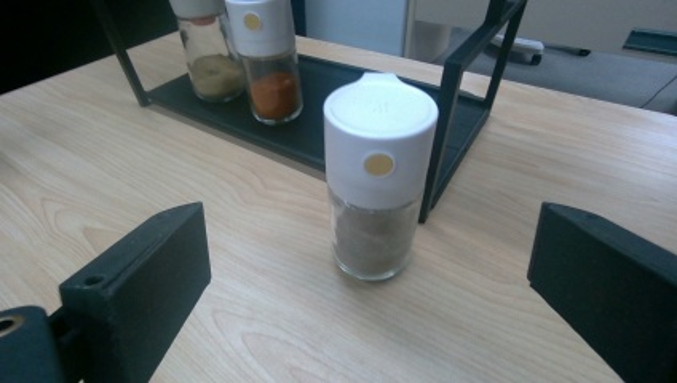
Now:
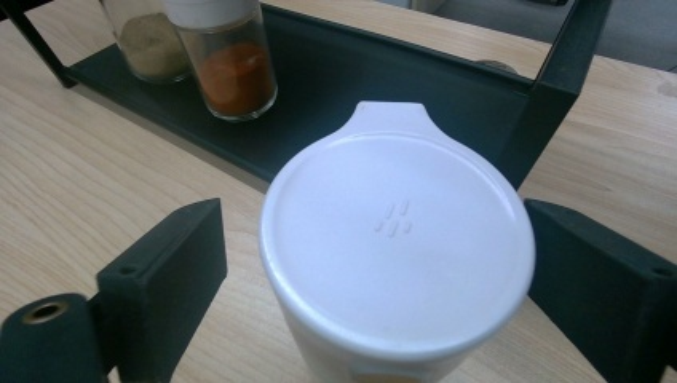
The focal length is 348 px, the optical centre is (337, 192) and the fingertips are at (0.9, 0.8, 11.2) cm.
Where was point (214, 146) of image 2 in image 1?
[258, 137]
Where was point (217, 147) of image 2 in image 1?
[261, 138]
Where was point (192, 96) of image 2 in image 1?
[239, 109]
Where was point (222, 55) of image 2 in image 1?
[268, 77]
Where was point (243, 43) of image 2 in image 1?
[282, 72]
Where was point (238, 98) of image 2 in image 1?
[277, 106]
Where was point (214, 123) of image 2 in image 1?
[255, 126]
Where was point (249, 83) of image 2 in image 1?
[285, 96]
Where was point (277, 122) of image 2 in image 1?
[300, 126]
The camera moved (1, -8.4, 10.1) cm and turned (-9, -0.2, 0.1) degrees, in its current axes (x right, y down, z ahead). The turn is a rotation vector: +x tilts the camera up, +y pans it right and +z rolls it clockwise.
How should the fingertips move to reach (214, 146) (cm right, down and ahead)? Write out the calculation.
Same point in image 1: (258, 137)
Lens distortion: small
Corrected for the turn = (258, 137) rotated by (9, 0.2, -0.1) degrees = (256, 79)
Disparity in y = 79 - 146 = -67 px
Pixels from centre = 79 - 192 = -113 px
Depth = (focal length * move down - pixels from centre * move ahead) / disparity = (348 * (-8.4) - (-113) * 10.1) / (-67) = (-2923.2 - (-1141.3)) / (-67) = -1781.9 / (-67) = 26.6 cm
Right of the camera = (x - centre x) * depth / focal length = (214 - 337) * 26.6 / 348 = -9.4 cm
Down from the camera = (y - centre y) * depth / focal length = (146 - 192) * 26.6 / 348 = -3.5 cm
From the fingertips = (right, down, depth) - fingertips = (-9.4, -3.5, 26.6) - (0.9, 0.8, 11.2) = (-10.3, -4.3, 15.4) cm
Between the fingers? no
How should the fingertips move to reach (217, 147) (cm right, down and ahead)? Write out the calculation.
Same point in image 1: (261, 138)
Lens distortion: small
Corrected for the turn = (261, 138) rotated by (9, 0.2, -0.1) degrees = (259, 80)
Disparity in y = 80 - 147 = -67 px
Pixels from centre = 80 - 192 = -112 px
Depth = (focal length * move down - pixels from centre * move ahead) / disparity = (348 * (-8.4) - (-112) * 10.1) / (-67) = (-2923.2 - (-1131.2)) / (-67) = -1792 / (-67) = 26.7 cm
Right of the camera = (x - centre x) * depth / focal length = (217 - 337) * 26.7 / 348 = -9.2 cm
Down from the camera = (y - centre y) * depth / focal length = (147 - 192) * 26.7 / 348 = -3.5 cm
From the fingertips = (right, down, depth) - fingertips = (-9.2, -3.5, 26.7) - (0.9, 0.8, 11.2) = (-10.1, -4.3, 15.5) cm
Between the fingers? no
